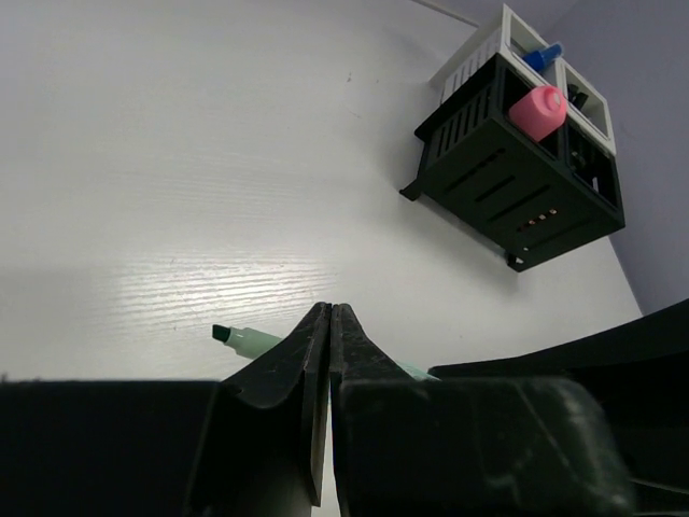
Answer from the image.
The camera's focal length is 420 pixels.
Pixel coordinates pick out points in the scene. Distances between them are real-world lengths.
the point at x=149, y=269 ↔ the point at x=254, y=217 distance:
9.5 cm
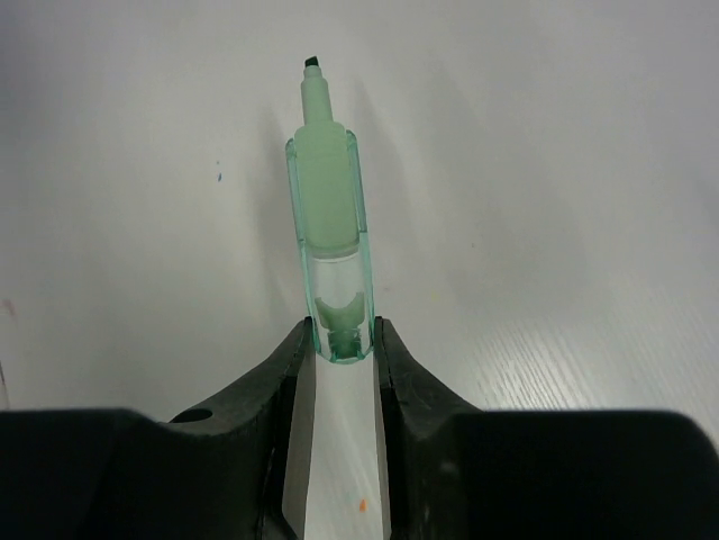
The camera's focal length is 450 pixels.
the point at x=125, y=344 ↔ the point at x=417, y=406 distance:
18.1 cm
